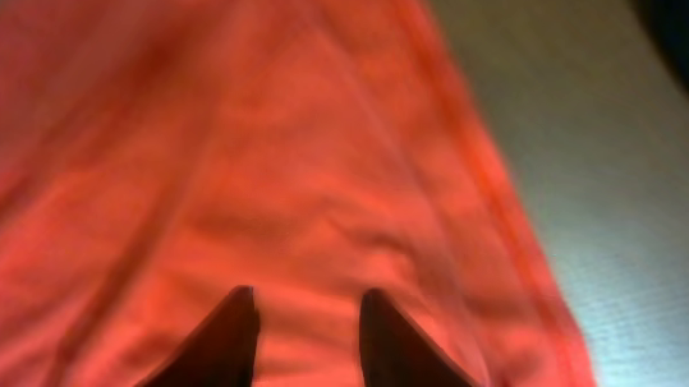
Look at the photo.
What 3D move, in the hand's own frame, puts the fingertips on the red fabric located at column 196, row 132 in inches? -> Left 2.0 inches, up 0.1 inches and forward 4.2 inches.
